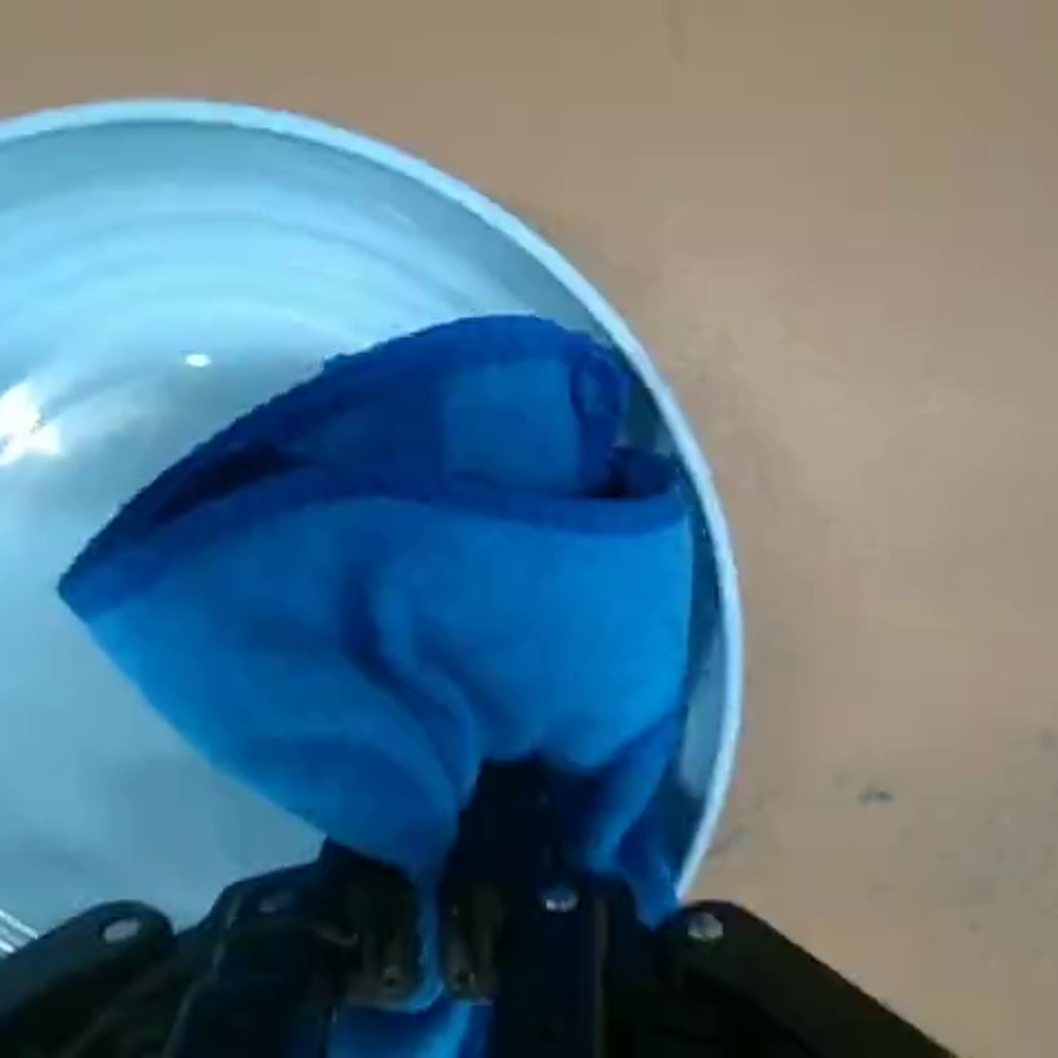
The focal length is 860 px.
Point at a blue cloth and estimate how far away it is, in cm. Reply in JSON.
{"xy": [413, 578], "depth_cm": 13.8}
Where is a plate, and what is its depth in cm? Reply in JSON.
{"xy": [36, 309], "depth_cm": 16.0}
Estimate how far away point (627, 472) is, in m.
0.153
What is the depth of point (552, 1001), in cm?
8.2
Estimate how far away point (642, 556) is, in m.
0.143
